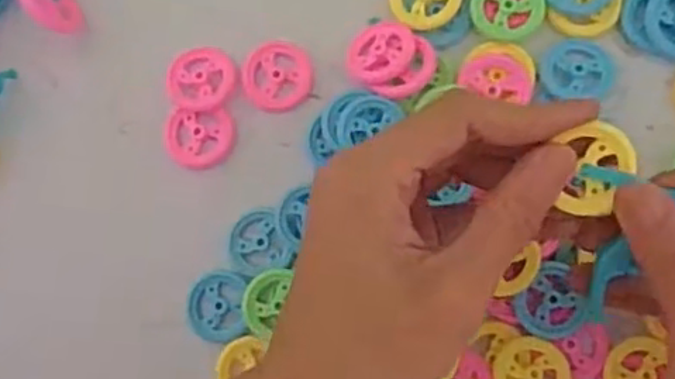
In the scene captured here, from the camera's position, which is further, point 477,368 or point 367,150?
point 477,368

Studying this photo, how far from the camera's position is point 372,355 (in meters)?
0.239

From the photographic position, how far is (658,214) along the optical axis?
24.8 cm

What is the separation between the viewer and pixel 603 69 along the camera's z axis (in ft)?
1.102

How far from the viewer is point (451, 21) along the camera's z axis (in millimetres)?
342

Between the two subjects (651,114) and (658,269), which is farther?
(651,114)

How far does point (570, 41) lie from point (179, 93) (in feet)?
0.543

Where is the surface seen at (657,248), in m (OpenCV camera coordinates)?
(0.096, 0.018, 0.248)

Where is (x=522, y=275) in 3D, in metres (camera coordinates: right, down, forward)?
(0.072, 0.033, 0.317)

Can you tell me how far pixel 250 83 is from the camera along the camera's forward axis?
1.134 feet

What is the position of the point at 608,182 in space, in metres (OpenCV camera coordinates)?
(0.085, -0.002, 0.257)

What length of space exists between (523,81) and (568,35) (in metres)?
0.027

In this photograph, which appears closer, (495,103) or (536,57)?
(495,103)

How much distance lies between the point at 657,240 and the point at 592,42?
0.389 feet

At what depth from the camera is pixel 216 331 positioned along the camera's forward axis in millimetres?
335

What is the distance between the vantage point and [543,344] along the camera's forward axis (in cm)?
32.1

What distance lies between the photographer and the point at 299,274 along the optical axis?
0.841 ft

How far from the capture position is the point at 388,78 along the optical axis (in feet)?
1.097

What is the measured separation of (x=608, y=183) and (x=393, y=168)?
0.234ft

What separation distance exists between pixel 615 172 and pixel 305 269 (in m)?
0.101

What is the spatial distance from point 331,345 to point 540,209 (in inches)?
2.99
